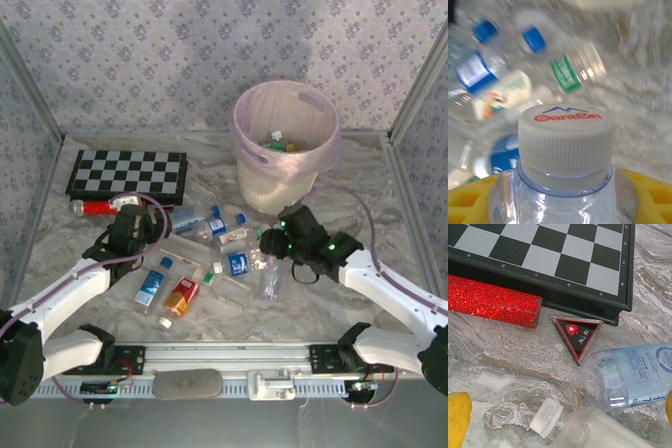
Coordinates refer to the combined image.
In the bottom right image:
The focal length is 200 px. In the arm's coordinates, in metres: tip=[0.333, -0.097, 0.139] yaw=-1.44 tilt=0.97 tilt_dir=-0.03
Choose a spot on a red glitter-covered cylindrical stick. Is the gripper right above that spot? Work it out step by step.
Red glitter-covered cylindrical stick: pixel (468, 297)
Spot straight below the gripper: (545, 416)
Error right in the image ≈ -0.086 m
Error up in the image ≈ 0.111 m
Image right, in the arm's axes = (cos(yaw), sin(yaw)) = (cos(-1.44), sin(-1.44)) = (0.130, -0.991)
Image up, in the arm's axes = (-sin(yaw), cos(yaw)) = (0.991, 0.130)
Move = error right × image right + error up × image up = -0.086 × (0.130, -0.991) + 0.111 × (0.991, 0.130) = (0.099, 0.100) m
New position = tip + move = (0.333, -0.097) + (0.099, 0.100) = (0.432, 0.003) m
Length of the move = √(0.099² + 0.100²) = 0.141 m
Lined up (within 0.02 m)? 0.141 ≥ 0.02, so no
